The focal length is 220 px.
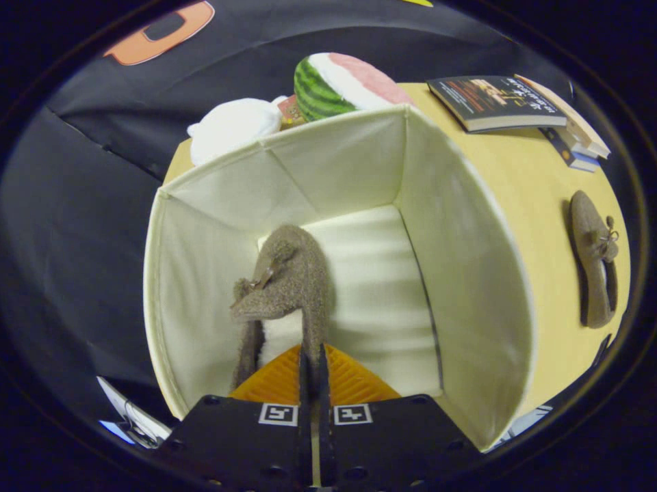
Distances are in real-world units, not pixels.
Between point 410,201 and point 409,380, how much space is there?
207 millimetres

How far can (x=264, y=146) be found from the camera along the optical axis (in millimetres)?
126

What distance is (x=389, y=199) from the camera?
9.04 inches

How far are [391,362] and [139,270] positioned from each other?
36.12 inches

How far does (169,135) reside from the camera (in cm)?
48.4

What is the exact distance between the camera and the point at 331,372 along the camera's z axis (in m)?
0.096

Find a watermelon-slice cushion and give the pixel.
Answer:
(341, 84)

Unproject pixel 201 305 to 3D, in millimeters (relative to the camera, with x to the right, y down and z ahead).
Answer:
(-97, 52, 143)

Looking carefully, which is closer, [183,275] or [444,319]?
[183,275]

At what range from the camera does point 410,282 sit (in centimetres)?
21.1

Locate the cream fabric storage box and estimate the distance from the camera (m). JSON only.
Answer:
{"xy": [465, 273], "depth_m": 0.109}

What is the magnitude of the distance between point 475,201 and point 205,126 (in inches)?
14.97

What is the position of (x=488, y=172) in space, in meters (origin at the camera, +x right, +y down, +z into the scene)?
(0.236, -0.125, 0.242)

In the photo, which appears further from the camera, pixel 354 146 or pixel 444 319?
pixel 444 319

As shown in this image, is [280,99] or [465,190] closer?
[465,190]

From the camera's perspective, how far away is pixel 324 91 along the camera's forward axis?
188 millimetres

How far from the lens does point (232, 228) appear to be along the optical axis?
0.722 ft

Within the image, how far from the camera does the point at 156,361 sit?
0.082 m

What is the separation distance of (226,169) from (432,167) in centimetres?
13.8
